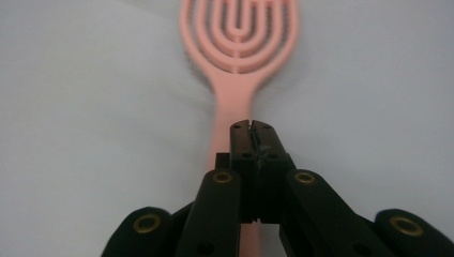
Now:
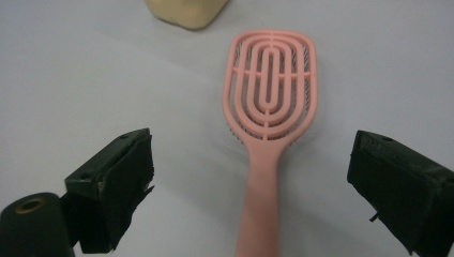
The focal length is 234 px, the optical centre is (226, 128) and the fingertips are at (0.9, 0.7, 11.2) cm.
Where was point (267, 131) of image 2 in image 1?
[237, 62]
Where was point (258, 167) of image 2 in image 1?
[227, 104]
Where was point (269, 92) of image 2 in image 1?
[239, 17]
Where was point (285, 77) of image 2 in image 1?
[258, 2]
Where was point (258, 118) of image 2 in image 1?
[227, 47]
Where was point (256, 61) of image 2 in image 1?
out of view
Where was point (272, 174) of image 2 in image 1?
[244, 112]
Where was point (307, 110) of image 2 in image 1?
[286, 38]
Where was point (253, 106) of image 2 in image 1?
[220, 33]
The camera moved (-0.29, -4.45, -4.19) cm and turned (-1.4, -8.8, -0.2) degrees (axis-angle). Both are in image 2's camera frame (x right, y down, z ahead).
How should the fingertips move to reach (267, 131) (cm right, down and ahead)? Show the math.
In image 1: (237, 62)
Lens distortion: small
Corrected for the turn = (237, 62) rotated by (1.4, 8.8, 0.2) degrees = (274, 55)
Parallax in y = 55 − 131 = -76 px
Pixels from centre = 55 − 128 = -73 px
Depth = (focal length × move down − pixels from centre × move ahead) ÷ parallax = (234 × (-4.45) − (-73) × (-4.19)) ÷ (-76) = (-1041.3 − 305.87) ÷ (-76) = -1347.17 ÷ (-76) = 17.7 cm
Right of the camera = (x − centre x) × depth ÷ focal length = (267 − 226) × 17.7 ÷ 234 = 3.1 cm
Down from the camera = (y − centre y) × depth ÷ focal length = (131 − 128) × 17.7 ÷ 234 = 0.2 cm
From the fingertips = (right, down, depth) − fingertips = (3.1, 0.2, 17.7) − (0.9, 0.7, 11.2) = (2.2, -0.5, 6.5) cm
Between the fingers? no
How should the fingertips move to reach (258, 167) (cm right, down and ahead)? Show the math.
In image 1: (227, 104)
Lens distortion: small
Corrected for the turn = (227, 104) rotated by (1.4, 8.8, 0.2) degrees = (263, 98)
Parallax in y = 98 − 167 = -69 px
Pixels from centre = 98 − 128 = -30 px
Depth = (focal length × move down − pixels from centre × move ahead) ÷ parallax = (234 × (-4.45) − (-30) × (-4.19)) ÷ (-69) = (-1041.3 − 125.7) ÷ (-69) = -1167 ÷ (-69) = 16.9 cm
Right of the camera = (x − centre x) × depth ÷ focal length = (258 − 226) × 16.9 ÷ 234 = 2.3 cm
Down from the camera = (y − centre y) × depth ÷ focal length = (167 − 128) × 16.9 ÷ 234 = 2.8 cm
From the fingertips = (right, down, depth) − fingertips = (2.3, 2.8, 16.9) − (0.9, 0.7, 11.2) = (1.4, 2.1, 5.7) cm
Between the fingers? no
